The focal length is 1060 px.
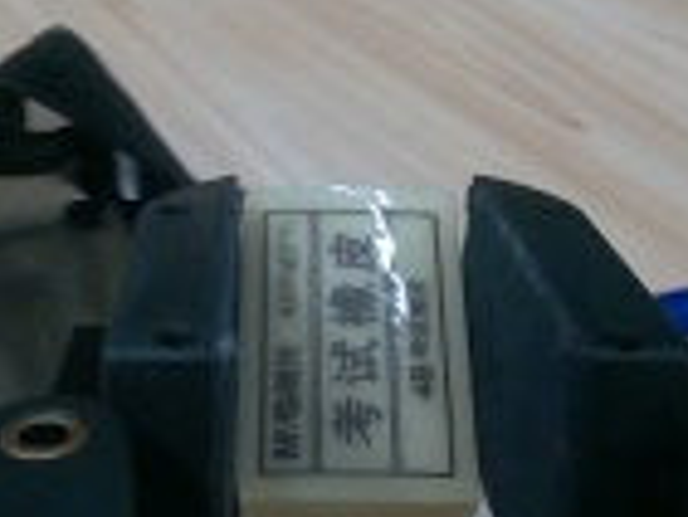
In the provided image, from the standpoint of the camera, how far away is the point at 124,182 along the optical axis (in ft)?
0.84

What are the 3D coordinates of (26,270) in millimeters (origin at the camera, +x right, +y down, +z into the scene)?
(-80, 3, 261)

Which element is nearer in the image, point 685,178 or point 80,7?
point 685,178

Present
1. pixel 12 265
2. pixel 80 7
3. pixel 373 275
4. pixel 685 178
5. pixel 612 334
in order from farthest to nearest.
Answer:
1. pixel 80 7
2. pixel 685 178
3. pixel 12 265
4. pixel 373 275
5. pixel 612 334

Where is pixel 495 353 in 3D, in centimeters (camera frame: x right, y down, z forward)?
(1.3, 0.8, 9.2)

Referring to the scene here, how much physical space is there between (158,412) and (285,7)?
263 mm

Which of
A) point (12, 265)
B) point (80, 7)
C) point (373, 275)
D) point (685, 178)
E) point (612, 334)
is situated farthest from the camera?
point (80, 7)

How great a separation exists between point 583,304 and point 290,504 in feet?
0.10

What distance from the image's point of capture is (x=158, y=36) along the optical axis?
0.31 meters

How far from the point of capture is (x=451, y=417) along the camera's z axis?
0.313 ft

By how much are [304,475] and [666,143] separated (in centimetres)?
23.1

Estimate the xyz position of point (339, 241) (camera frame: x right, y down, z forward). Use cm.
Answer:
(-0.1, -0.2, 10.9)

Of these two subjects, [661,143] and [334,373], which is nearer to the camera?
[334,373]

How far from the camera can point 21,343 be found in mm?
248

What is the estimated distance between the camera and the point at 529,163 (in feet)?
0.96

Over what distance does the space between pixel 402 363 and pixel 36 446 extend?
38mm

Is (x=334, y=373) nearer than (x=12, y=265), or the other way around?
(x=334, y=373)

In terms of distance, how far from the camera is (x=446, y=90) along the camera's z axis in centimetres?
30.5

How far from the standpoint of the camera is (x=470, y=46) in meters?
0.32

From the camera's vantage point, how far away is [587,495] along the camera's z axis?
7.9cm

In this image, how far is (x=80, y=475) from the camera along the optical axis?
0.07m

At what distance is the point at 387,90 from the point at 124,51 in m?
0.08
